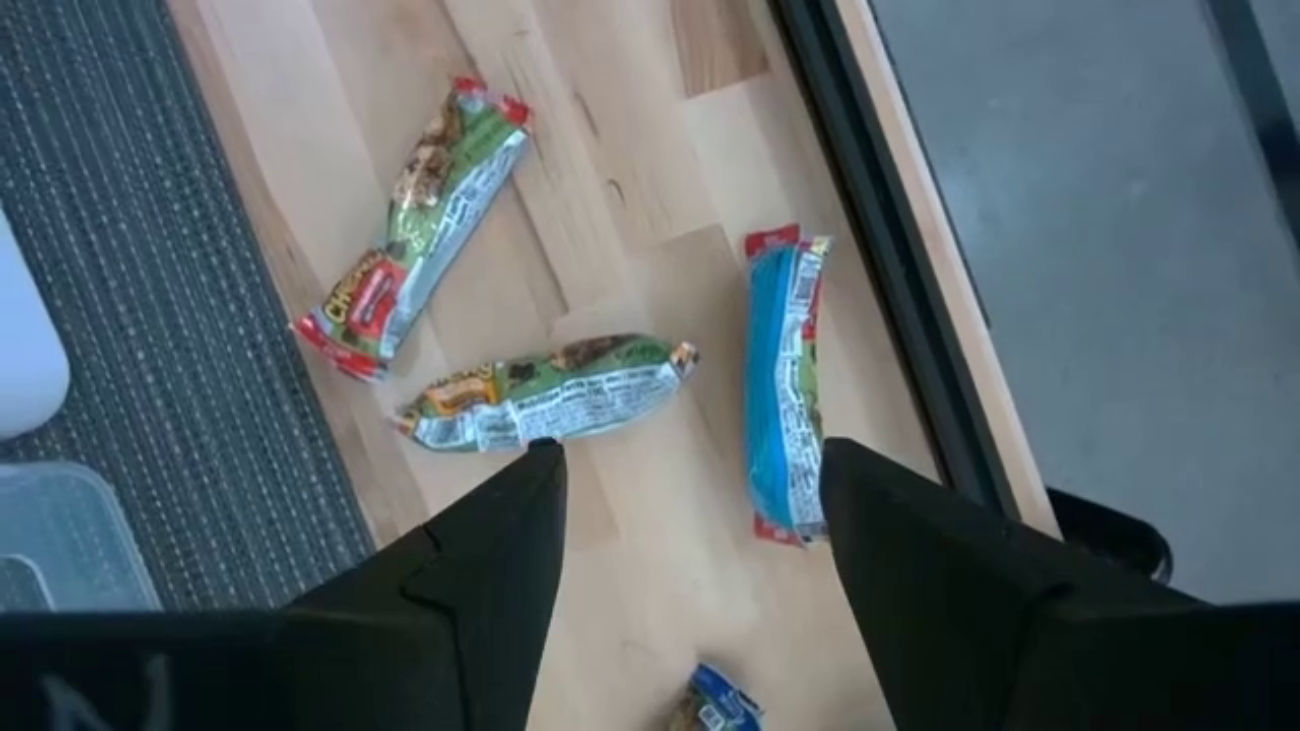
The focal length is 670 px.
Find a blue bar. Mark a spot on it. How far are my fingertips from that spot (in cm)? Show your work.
Where the fingertips would meet: pixel (711, 475), depth ~ 10.9 cm
Blue bar: pixel (785, 380), depth ~ 26.7 cm
Ahead = object depth - fingertip depth = 26.7 - 10.9 = 15.8 cm
Right of the fingertips ~ 4.5 cm
Down from the fingertips ~ -1.1 cm
Distance = sqrt(ahead**2 + right**2 + down**2) = sqrt(15.8**2 + 4.5**2 + (-1.1)**2) = 16.5 cm
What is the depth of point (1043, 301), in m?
1.174
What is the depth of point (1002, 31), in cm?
116.6
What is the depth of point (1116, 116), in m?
1.178
